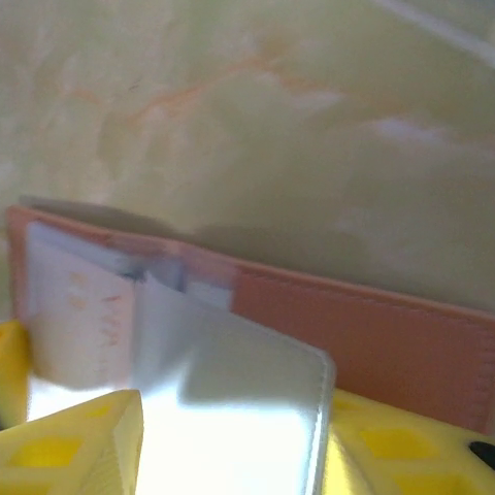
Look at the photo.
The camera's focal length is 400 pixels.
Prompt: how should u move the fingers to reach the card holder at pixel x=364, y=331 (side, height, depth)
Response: 3.3 cm to the right; 1.7 cm up; 0.5 cm forward

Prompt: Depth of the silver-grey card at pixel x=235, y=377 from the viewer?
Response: 10.4 cm

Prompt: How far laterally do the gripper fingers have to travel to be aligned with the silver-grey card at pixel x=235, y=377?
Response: 0.4 cm to the right

